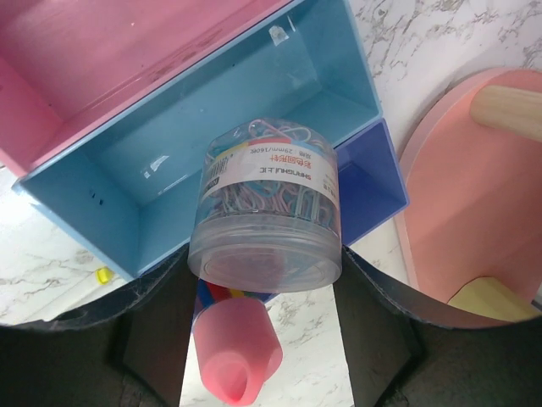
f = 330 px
(1) What's the z-distance of pixel (262, 337) from the camera (centimetres)? No need to be exact. Say it as you would aloud.
Solution: Sixteen centimetres.
(2) What's the z-distance of pixel (529, 259) from the camera (centimetres)? No need to be exact. Say it as you would aloud.
Solution: Forty centimetres.
(3) What's the z-distance of pixel (133, 388) from the camera (centimetres)? No need to be exact. Say it as you would aloud.
Solution: Eight centimetres.
